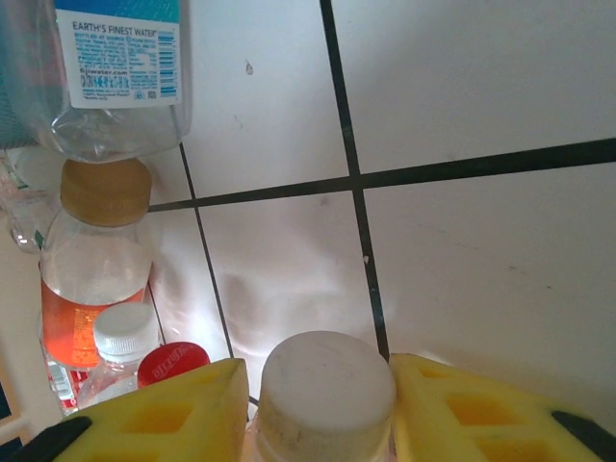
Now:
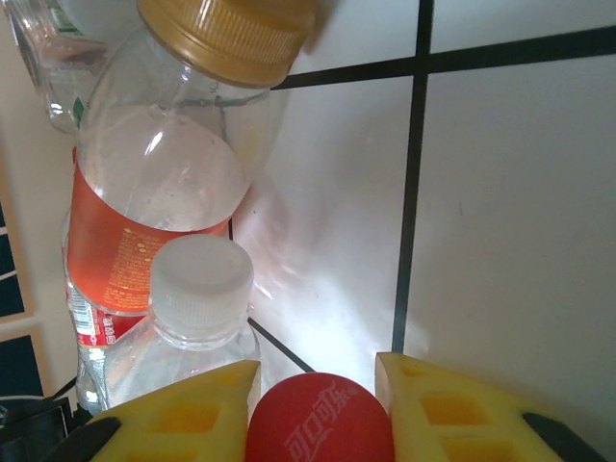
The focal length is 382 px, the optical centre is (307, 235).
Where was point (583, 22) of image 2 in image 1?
[226, 190]
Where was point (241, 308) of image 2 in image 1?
[152, 339]
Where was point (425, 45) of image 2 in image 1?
[194, 193]
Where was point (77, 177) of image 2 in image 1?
[43, 285]
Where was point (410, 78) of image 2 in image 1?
[194, 207]
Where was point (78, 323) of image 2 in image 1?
[59, 393]
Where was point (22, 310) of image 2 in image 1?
[9, 413]
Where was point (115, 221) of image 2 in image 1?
[69, 306]
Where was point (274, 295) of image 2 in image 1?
[182, 331]
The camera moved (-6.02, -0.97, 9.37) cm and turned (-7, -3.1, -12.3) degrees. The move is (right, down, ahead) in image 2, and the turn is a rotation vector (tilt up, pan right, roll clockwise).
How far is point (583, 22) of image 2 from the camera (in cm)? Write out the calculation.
In image 1: (226, 190)
Lens distortion: small
Without the rotation = (226, 190) rotated by (7, 3.1, 12.3) degrees = (262, 128)
Disparity in x = 262 − 583 = -321 px
Pixels from centre = 262 − 307 = -45 px
Depth = (focal length × move right − pixels from centre × move ahead) / disparity = (382 × (-6.02) − (-45) × 9.37) / (-321) = (-2299.64 − (-421.65)) / (-321) = -1877.99 / (-321) = 5.9 cm
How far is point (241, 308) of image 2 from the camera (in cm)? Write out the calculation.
In image 1: (152, 339)
Lens distortion: small
Without the rotation = (152, 339) rotated by (7, 3.1, 12.3) degrees = (165, 258)
Disparity in x = 165 − 241 = -76 px
Pixels from centre = 165 − 307 = -142 px
Depth = (focal length × move right − pixels from centre × move ahead) / disparity = (382 × (-6.02) − (-142) × 9.37) / (-76) = (-2299.64 − (-1330.54)) / (-76) = -969.1 / (-76) = 12.8 cm
